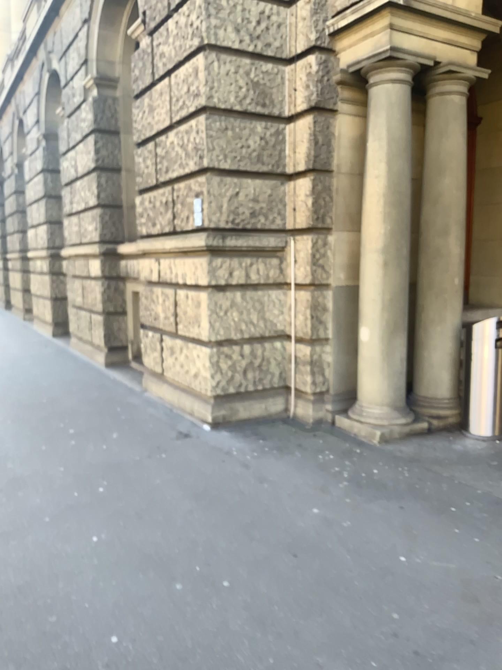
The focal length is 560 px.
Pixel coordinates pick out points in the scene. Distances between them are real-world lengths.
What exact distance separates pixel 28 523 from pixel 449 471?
2.81m

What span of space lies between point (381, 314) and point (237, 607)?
2841mm

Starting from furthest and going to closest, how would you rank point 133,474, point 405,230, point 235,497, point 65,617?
point 405,230
point 133,474
point 235,497
point 65,617

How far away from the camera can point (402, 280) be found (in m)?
4.78

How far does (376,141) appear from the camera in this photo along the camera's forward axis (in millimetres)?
4605

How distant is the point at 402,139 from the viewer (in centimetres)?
467

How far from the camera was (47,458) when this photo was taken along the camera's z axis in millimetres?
4281

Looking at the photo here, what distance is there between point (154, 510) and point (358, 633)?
4.97 feet

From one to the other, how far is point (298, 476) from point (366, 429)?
97cm

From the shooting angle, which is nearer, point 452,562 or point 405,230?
point 452,562

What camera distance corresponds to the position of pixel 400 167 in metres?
4.64

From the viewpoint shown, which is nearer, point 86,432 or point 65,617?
point 65,617

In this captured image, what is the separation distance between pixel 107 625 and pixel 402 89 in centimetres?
433

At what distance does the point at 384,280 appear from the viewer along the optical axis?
468 cm

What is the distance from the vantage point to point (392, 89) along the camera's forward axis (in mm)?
4570

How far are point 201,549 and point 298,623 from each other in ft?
2.45

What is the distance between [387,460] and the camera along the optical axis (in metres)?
4.24

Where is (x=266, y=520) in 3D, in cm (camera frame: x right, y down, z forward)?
(10, 114, 331)

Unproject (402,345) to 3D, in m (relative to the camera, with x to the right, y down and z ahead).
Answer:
(1.34, 0.16, 4.95)

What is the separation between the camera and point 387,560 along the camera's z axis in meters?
2.88

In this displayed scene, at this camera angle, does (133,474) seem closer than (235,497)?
No

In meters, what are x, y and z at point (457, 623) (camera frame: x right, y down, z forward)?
(0.88, 1.26, 2.40)

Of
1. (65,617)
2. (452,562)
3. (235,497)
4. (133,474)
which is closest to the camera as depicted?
(65,617)
